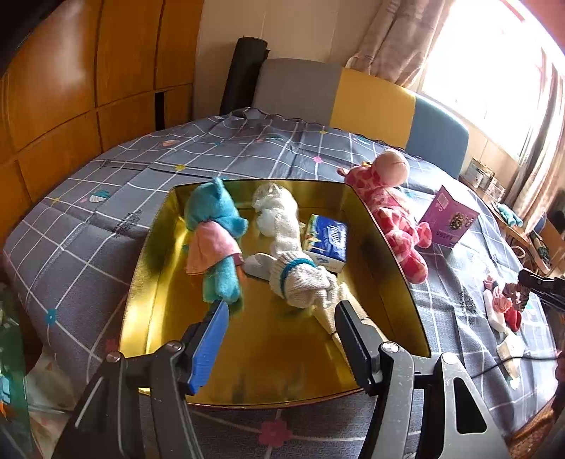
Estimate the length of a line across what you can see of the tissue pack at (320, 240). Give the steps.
Actual span ≈ 5.6 cm
Opposite edges: (303, 234), (346, 251)
Apparent span = √((346 − 303)² + (251 − 234)²) = 46 px
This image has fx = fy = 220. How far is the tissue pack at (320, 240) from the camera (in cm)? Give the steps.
Distance from the camera = focal length × actual span / apparent span = 220 × 5.6 / 46 = 26.8 cm
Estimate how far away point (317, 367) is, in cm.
18.5
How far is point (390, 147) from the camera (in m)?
0.771
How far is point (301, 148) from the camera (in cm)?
62.9
